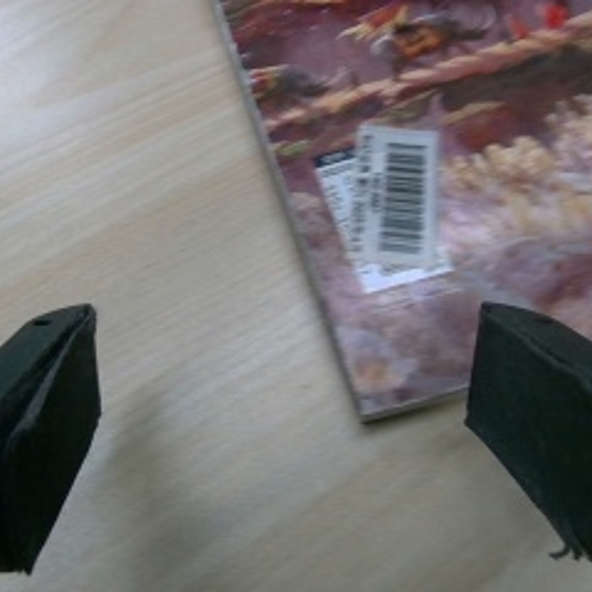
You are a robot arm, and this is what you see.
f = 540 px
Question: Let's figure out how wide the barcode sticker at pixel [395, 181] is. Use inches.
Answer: 0.8 inches.

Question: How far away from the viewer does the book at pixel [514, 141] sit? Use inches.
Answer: 5.4 inches.

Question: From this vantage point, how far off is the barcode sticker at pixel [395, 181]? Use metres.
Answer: 0.135 metres.

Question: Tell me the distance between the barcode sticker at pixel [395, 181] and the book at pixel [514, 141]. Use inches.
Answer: 1.3 inches.

